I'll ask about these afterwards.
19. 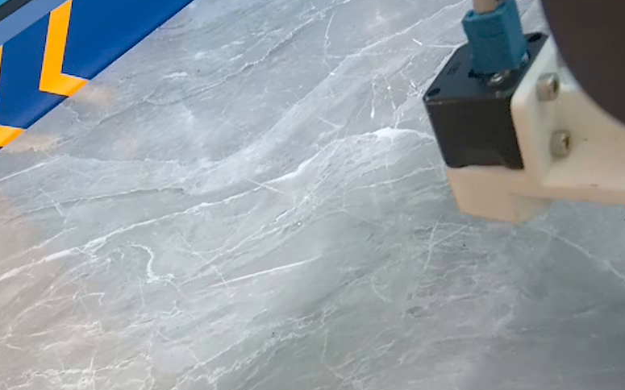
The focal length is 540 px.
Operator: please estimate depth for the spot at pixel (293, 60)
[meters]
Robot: approx. 0.476 m
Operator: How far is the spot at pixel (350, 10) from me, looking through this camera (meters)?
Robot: approx. 0.509 m
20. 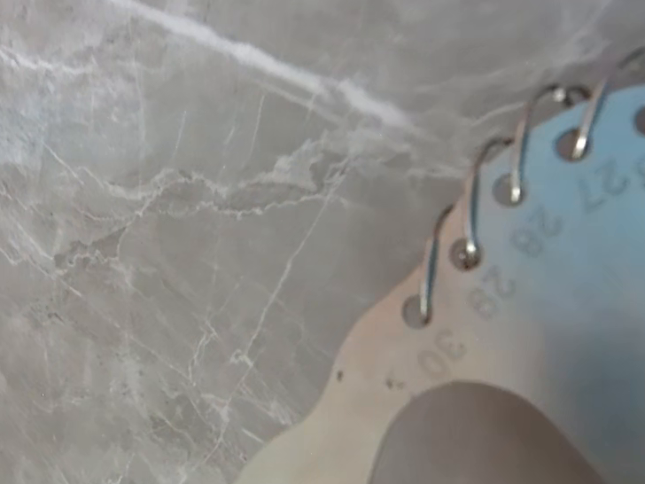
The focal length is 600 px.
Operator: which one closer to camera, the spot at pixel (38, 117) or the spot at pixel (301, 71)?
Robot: the spot at pixel (301, 71)
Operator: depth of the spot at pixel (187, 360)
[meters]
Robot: approx. 0.185 m
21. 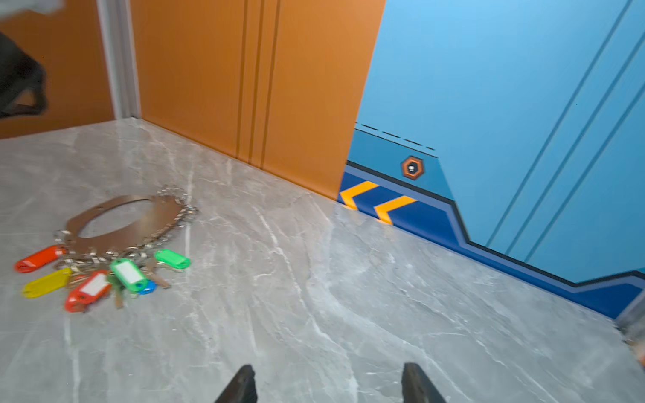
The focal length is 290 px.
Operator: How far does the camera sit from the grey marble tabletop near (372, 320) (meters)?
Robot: approx. 0.370 m
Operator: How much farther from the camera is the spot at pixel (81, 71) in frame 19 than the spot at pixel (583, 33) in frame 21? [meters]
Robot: 0.192 m
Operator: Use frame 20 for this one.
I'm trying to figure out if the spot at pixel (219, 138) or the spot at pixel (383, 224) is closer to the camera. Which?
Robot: the spot at pixel (383, 224)
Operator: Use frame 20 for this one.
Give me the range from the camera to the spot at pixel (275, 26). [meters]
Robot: approx. 0.145 m
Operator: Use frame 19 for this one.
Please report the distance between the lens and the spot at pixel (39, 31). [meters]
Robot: approx. 0.559 m
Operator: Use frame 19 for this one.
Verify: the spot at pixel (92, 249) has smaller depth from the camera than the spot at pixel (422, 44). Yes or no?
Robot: yes
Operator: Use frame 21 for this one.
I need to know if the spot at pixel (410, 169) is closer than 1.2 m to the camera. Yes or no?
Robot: yes
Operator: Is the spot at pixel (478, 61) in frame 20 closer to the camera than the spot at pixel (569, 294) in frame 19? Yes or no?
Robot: yes
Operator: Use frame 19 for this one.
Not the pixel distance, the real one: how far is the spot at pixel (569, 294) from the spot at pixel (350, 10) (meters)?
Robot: approx. 0.335 m
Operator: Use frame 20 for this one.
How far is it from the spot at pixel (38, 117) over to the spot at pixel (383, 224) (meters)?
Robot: approx. 0.182 m
